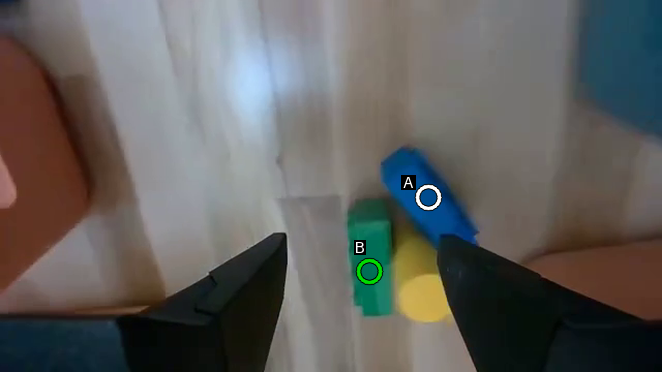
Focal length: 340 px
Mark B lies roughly 9 centimeters from the fingertips.
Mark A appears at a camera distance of 17 centimeters.
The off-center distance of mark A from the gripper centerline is 4 centimeters to the right.
